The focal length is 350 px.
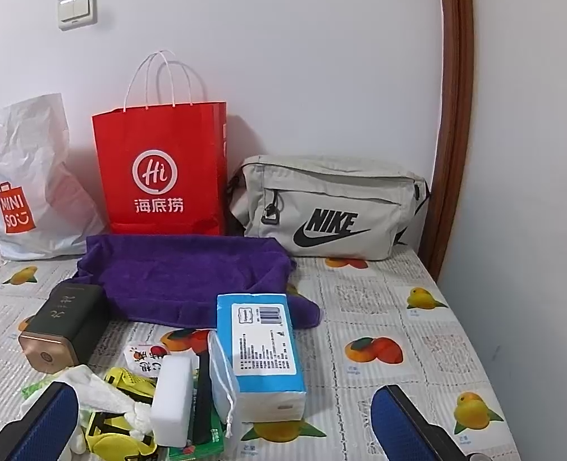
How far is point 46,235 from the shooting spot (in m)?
0.55

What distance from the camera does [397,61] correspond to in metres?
0.67

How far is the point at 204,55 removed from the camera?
63.1cm

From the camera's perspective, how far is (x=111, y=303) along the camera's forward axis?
1.430 feet

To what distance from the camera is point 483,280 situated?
2.072ft

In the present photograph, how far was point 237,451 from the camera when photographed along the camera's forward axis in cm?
28.7

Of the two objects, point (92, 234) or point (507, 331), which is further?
point (92, 234)

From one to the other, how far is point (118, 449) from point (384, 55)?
2.646 ft

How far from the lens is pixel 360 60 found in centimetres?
66.4

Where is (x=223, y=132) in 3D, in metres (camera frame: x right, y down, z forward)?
(-0.110, -0.189, 0.641)

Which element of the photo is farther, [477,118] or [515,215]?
[477,118]

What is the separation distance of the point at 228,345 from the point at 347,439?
0.541ft

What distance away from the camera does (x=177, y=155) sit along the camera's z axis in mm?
582

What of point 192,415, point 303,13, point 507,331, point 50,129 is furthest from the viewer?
point 303,13

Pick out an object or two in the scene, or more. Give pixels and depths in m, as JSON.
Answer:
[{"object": "blue tissue pack", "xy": [257, 347], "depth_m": 0.349}, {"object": "purple towel", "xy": [184, 277], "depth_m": 0.557}, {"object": "yellow pouch", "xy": [111, 433], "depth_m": 0.256}, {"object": "white sponge block", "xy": [172, 399], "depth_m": 0.266}]

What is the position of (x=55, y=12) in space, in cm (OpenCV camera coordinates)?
(-46.3, -51.7, 53.3)

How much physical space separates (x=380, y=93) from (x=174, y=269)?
560 mm

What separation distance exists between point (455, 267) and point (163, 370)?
0.69 metres
